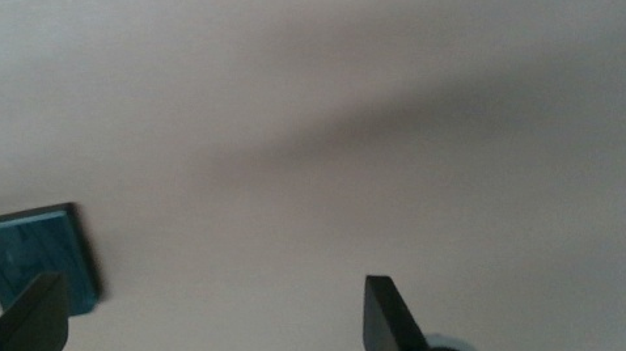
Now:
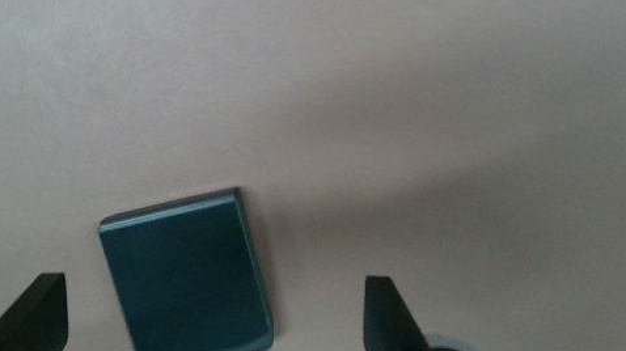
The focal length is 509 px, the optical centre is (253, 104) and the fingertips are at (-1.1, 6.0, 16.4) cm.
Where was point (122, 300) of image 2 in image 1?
[0, 299]
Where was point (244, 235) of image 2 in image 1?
[74, 238]
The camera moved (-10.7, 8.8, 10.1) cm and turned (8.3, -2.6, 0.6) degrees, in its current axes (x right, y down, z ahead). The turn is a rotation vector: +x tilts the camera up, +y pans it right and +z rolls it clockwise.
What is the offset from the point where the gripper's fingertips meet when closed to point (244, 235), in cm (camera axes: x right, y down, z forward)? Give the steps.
In image 1: (74, 238)
Lens distortion: small
Without the rotation = (74, 238) rotated by (-8.3, 2.6, -0.6) degrees = (93, 320)
Disparity in x = 93 - 244 = -151 px
Pixels from centre = 93 - 253 = -160 px
Depth = (focal length * move right - pixels from centre * move ahead) / disparity = (509 * (-10.7) - (-160) * 10.1) / (-151) = (-5446.3 - (-1616)) / (-151) = -3830.3 / (-151) = 25.4 cm
Right of the camera = (x - centre x) * depth / focal length = (244 - 253) * 25.4 / 509 = -0.4 cm
Down from the camera = (y - centre y) * depth / focal length = (235 - 104) * 25.4 / 509 = 6.5 cm
Offset = (right, down, depth) - fingertips = (-0.4, 6.5, 25.4) - (-1.1, 6.0, 16.4) = (0.7, 0.5, 9.0) cm
Between the fingers? no
